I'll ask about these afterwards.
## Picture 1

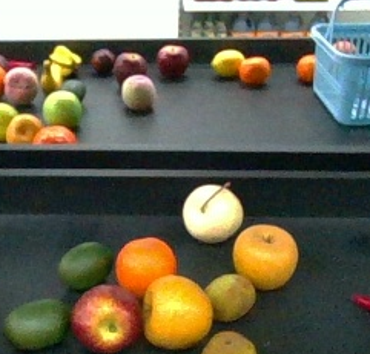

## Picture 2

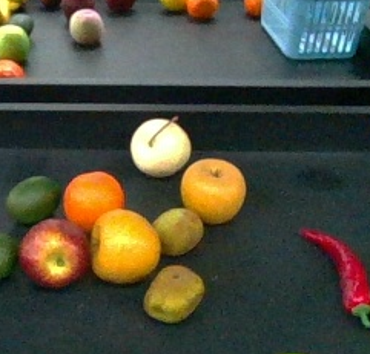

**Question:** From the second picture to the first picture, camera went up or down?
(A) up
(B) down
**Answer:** (A)

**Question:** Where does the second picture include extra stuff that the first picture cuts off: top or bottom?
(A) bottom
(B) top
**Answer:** (A)

